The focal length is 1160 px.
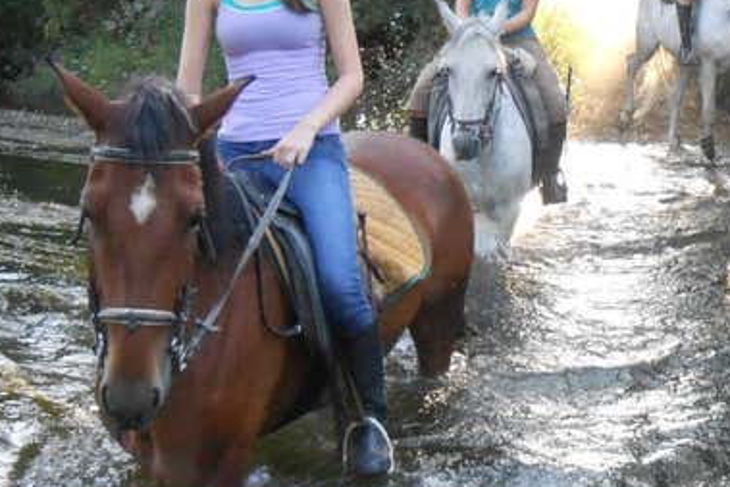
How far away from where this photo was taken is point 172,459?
13.2 ft

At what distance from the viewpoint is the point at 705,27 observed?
13301mm

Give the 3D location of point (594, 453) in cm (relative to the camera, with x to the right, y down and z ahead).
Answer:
(108, 99, 539)

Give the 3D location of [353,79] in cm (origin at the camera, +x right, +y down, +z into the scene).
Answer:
(-4, -60, 430)

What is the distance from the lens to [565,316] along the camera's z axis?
7697 millimetres

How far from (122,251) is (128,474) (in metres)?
1.89

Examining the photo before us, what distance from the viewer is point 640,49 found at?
15615mm

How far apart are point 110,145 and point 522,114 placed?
542cm

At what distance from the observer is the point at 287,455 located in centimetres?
540

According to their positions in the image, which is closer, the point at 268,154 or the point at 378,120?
the point at 268,154

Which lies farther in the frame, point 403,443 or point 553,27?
point 553,27

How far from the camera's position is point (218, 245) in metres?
3.89

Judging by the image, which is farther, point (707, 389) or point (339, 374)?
point (707, 389)

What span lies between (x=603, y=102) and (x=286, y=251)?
13955 millimetres

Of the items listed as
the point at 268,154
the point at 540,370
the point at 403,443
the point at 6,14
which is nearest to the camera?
the point at 268,154

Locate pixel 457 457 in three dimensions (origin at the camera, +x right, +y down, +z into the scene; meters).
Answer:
(0.43, 1.00, 5.36)

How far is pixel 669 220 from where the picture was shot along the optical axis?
10.6 m

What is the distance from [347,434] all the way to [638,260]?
509 cm

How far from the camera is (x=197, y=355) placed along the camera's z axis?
3913 millimetres

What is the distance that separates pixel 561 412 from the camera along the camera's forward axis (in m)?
5.97

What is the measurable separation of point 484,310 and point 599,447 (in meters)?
2.45

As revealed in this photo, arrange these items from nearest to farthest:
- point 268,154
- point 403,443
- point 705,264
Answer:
point 268,154 → point 403,443 → point 705,264

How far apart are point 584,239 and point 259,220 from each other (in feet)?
20.6
